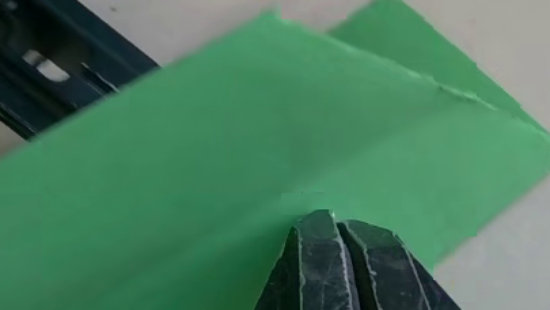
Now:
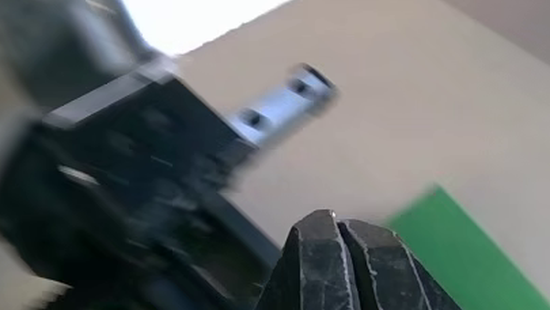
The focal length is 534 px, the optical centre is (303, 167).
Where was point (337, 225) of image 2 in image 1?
on the gripper
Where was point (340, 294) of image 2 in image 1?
on the gripper
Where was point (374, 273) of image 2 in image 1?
on the gripper
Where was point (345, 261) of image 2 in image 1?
on the gripper
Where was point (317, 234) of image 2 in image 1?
on the gripper
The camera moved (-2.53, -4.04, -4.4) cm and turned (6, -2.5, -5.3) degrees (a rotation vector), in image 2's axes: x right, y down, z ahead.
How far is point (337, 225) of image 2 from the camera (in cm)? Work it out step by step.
Same point in image 1: it moves with the camera, so can't triangulate
Estimated depth ≈ 8.7 cm
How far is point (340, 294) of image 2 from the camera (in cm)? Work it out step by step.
Same point in image 1: it moves with the camera, so can't triangulate
Estimated depth ≈ 6.9 cm
